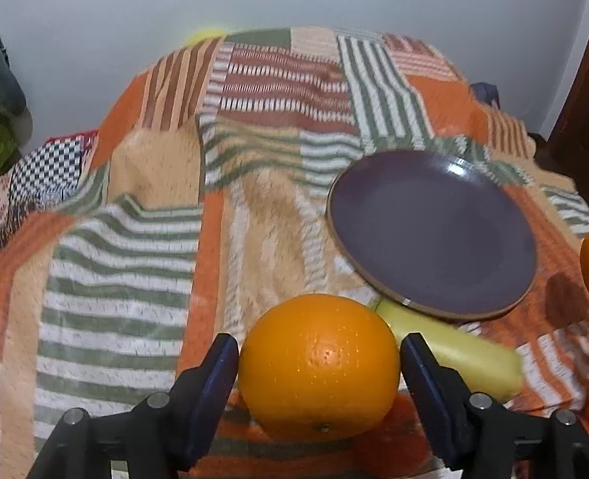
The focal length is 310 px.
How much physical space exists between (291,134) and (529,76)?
74.26 inches

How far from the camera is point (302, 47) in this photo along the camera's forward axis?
44.3 centimetres

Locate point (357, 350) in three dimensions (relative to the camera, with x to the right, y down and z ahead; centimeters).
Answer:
(2.0, 3.5, 9.3)

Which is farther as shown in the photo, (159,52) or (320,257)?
(159,52)

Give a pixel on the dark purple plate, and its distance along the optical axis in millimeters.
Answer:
(431,231), 251 millimeters

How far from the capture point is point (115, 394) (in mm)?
157

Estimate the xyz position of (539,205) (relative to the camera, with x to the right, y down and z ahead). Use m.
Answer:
(0.283, -0.045, 0.280)

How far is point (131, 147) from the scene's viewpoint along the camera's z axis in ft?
1.049

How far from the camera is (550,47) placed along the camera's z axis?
3.632 ft

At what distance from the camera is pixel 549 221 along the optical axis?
260mm

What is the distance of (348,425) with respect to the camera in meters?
0.089

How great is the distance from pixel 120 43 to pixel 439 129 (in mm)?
1179

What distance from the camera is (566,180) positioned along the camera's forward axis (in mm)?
334

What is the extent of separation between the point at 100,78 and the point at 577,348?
58.55 inches

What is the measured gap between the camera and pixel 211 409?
7.7 centimetres

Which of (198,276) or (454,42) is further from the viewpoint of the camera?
(454,42)

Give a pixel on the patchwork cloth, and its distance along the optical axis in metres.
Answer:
[127, 256], 0.225 metres

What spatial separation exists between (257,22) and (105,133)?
0.897m

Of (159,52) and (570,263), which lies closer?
(570,263)
